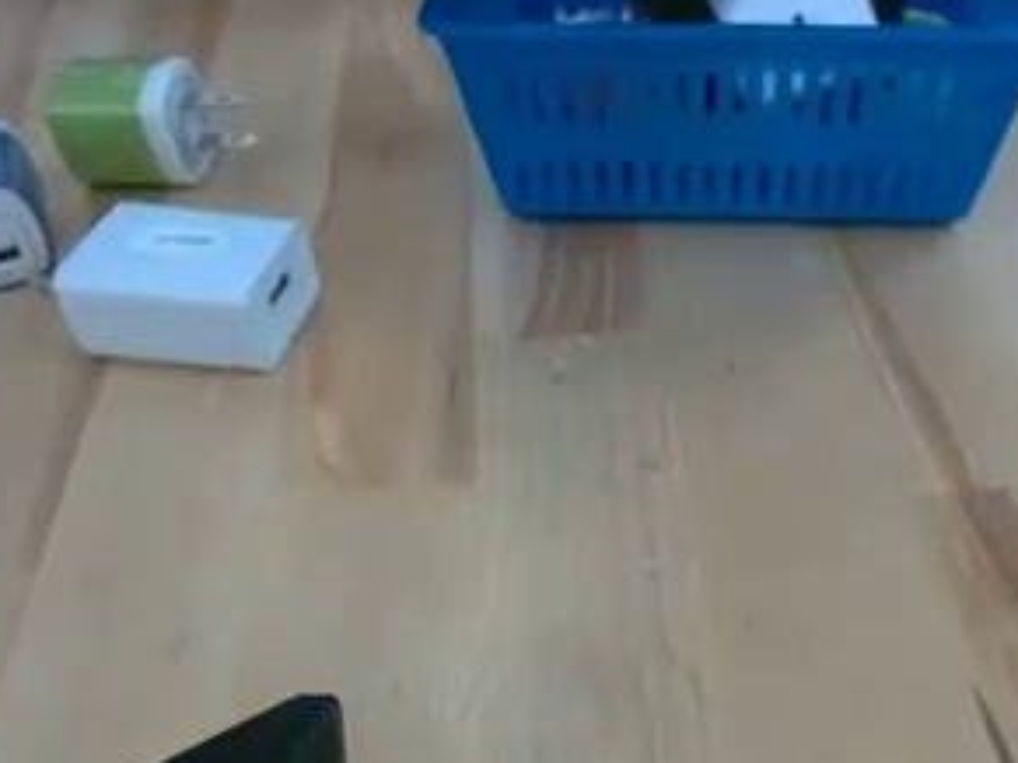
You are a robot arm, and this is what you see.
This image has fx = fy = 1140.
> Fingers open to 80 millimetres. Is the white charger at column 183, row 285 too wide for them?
No
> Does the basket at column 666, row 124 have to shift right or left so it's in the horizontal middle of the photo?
Left
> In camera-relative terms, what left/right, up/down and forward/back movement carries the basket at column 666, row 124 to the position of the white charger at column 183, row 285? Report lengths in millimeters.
Left: 109 millimetres, down: 43 millimetres, back: 19 millimetres
